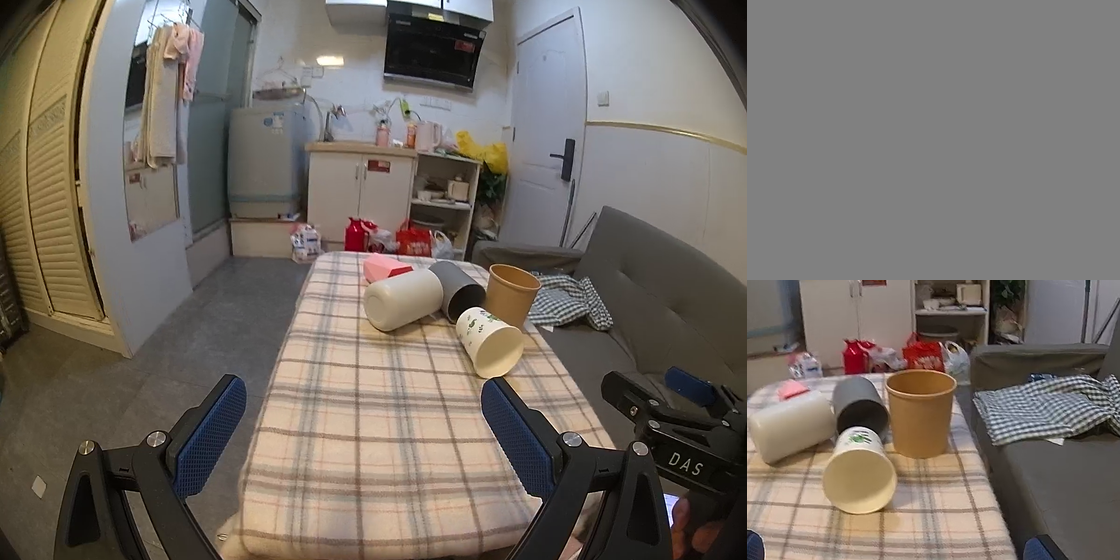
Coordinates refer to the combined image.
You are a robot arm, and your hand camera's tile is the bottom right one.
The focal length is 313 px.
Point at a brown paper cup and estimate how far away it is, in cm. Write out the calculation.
Position in the image: (921, 413)
Opposite edges: (889, 412), (951, 416)
Span in pixels = √((951 − 889)² + (416 − 412)²) = 62 px
Real span ≈ 7.4 cm
Distance from the camera = focal length × real span ÷ span in pixels = 313 × 7.4 ÷ 62 = 37.4 cm
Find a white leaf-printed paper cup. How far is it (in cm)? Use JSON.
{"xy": [860, 476], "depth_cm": 30.0}
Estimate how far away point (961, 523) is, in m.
0.295
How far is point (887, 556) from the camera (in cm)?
26.5
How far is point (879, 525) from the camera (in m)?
0.298
